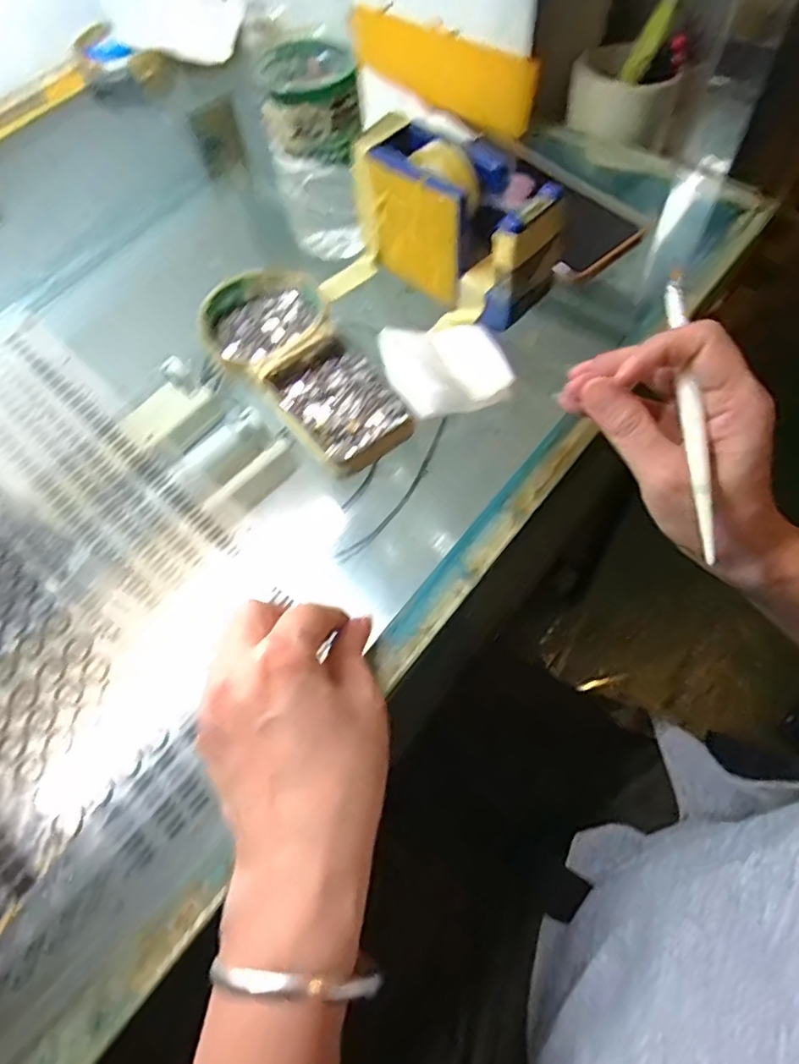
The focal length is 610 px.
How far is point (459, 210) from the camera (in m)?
0.357
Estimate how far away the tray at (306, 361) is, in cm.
38.6
